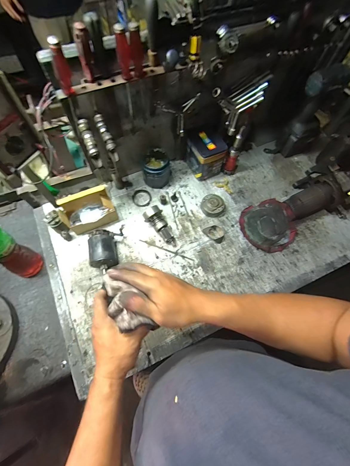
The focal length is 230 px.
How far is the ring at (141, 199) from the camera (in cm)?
77.0
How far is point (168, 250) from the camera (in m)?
0.69
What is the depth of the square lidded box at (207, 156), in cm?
77.0
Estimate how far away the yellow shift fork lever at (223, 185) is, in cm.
79.0
